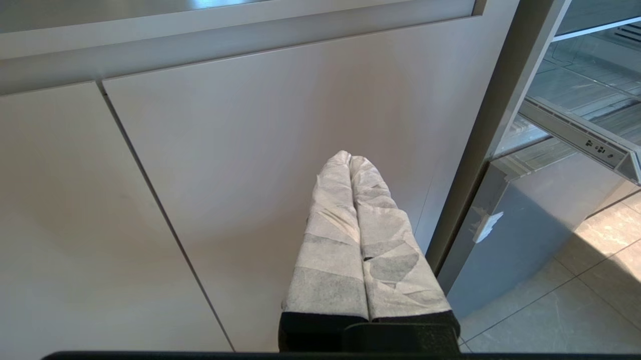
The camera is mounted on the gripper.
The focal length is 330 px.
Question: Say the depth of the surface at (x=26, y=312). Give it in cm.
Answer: It's roughly 41.0 cm from the lens.

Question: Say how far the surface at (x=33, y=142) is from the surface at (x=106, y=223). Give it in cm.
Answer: The distance is about 11.9 cm.

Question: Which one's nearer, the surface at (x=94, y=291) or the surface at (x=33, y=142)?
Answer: The surface at (x=33, y=142) is the nearer one.

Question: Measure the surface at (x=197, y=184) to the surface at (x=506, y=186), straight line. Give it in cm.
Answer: Around 50.9 cm.

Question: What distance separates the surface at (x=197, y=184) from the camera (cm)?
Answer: About 38.9 cm from the camera.

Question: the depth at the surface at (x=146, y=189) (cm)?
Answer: Around 36.4 cm.

